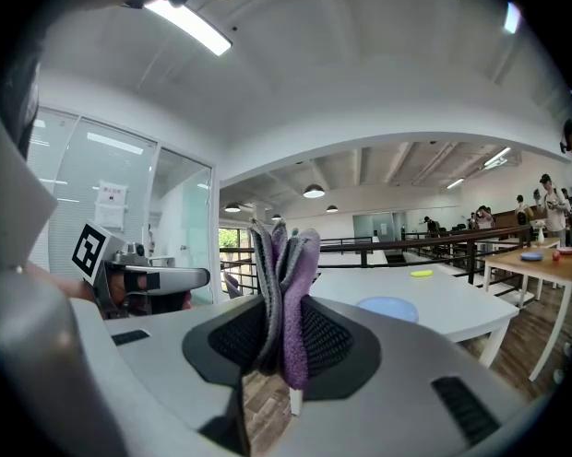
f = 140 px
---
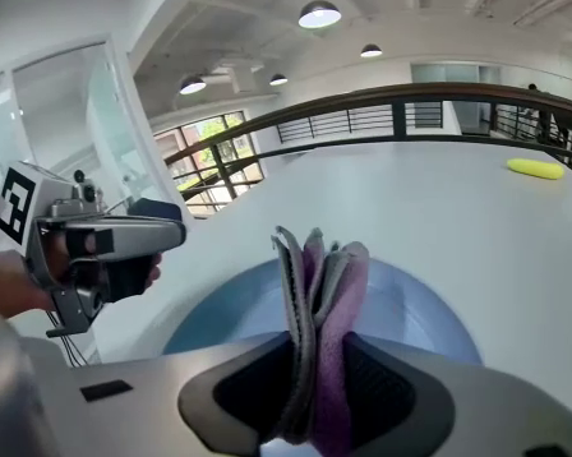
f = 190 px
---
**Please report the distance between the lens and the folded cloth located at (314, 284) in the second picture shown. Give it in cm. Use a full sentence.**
From where the picture was taken, the folded cloth located at (314, 284) in the second picture shown is about 10.1 centimeters away.

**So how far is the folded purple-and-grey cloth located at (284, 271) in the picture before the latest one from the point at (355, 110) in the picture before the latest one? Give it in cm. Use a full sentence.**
The actual distance between the folded purple-and-grey cloth located at (284, 271) in the picture before the latest one and the point at (355, 110) in the picture before the latest one is close to 226.3 centimeters.

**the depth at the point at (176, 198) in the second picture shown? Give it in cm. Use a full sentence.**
The depth at the point at (176, 198) in the second picture shown is 204.3 centimeters.

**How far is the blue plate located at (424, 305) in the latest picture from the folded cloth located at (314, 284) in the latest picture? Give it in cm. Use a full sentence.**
The Euclidean distance from the blue plate located at (424, 305) in the latest picture to the folded cloth located at (314, 284) in the latest picture measures 10.3 centimeters.

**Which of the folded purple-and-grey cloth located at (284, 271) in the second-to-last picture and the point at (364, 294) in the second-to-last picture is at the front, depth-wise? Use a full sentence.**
Of the point at (364, 294) in the second-to-last picture and the folded purple-and-grey cloth located at (284, 271) in the second-to-last picture, the one nearer the lens is the folded purple-and-grey cloth located at (284, 271) in the second-to-last picture.

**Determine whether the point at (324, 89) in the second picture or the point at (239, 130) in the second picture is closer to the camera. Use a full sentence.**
Of the point at (324, 89) in the second picture and the point at (239, 130) in the second picture, nearest the camera position is the point at (239, 130) in the second picture.

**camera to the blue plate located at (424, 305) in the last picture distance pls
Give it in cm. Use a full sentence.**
Seen from the camera, the blue plate located at (424, 305) in the last picture lies at a depth of 12.3 centimeters.

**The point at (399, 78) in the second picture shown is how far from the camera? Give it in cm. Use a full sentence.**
The depth at the point at (399, 78) in the second picture shown is 431.4 centimeters.

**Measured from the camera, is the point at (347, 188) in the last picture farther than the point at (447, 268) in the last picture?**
yes

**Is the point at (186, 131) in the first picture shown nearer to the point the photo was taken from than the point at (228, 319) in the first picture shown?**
no

